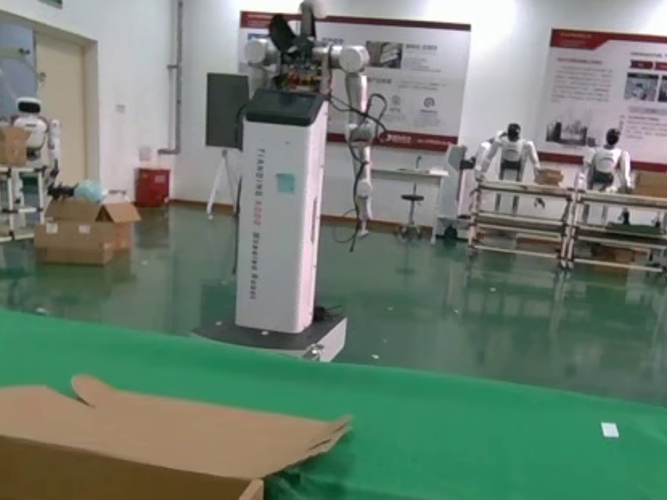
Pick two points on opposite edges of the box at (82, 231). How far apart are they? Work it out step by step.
Physical span ≈ 70.9 cm
Edge pixels: (36, 230), (132, 234)
Span in the image = √((132 - 36)² + (234 - 230)²) = 96 px
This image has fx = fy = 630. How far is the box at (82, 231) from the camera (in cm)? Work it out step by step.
Distance from the camera = focal length × physical span / span in the image = 630 × 70.9 / 96 = 465.3 cm
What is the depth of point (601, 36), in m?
6.138
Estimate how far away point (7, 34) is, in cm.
531.2
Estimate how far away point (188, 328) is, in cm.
347.9
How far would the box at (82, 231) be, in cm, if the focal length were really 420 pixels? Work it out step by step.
Distance from the camera = focal length × physical span / span in the image = 420 × 70.9 / 96 = 310.2 cm
